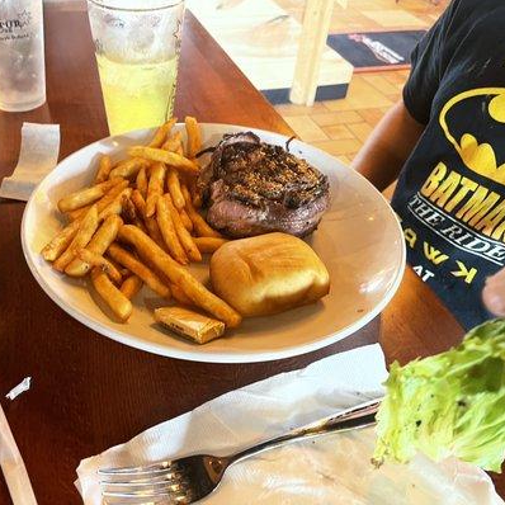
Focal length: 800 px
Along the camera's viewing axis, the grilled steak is 629 millimeters out.
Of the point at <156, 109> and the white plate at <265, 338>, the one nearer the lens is the white plate at <265, 338>.
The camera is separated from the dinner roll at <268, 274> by 555 millimeters.
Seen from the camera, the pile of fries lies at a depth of 629 millimeters.
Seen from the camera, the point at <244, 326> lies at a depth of 565 millimeters.
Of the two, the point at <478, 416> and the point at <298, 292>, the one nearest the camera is the point at <478, 416>.
